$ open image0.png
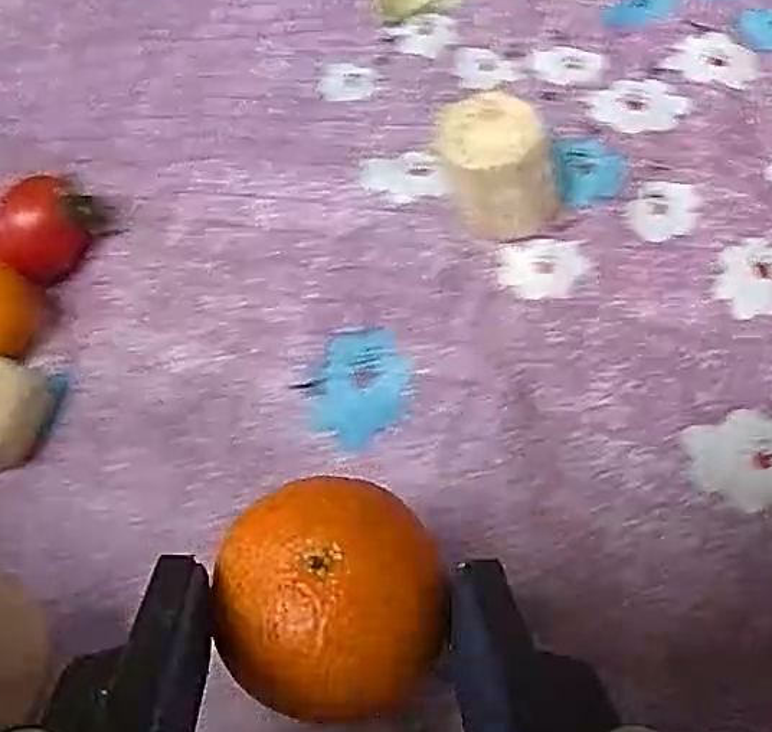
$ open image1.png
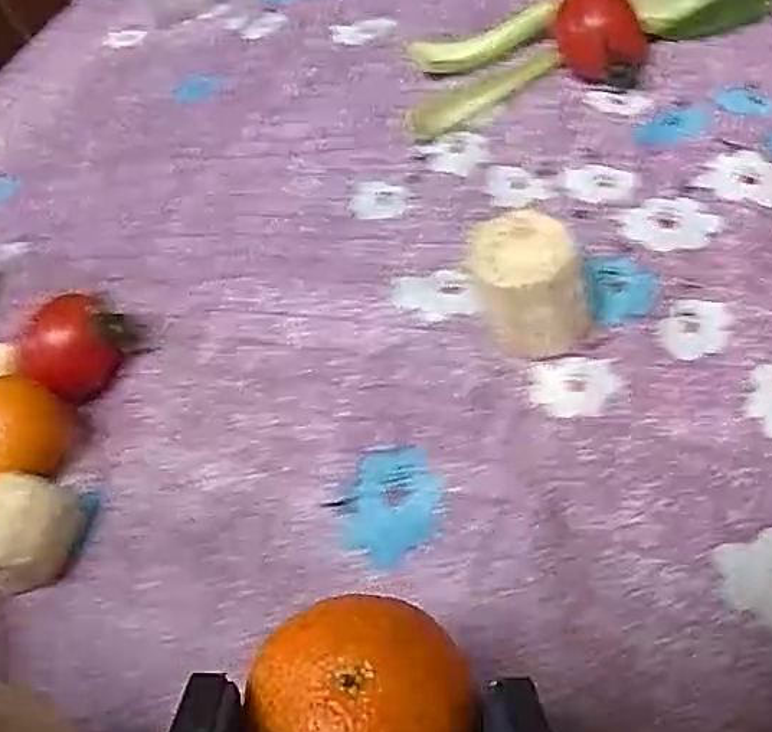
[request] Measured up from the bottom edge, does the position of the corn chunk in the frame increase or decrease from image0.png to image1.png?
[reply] decrease
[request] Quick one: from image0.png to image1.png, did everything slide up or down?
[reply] down
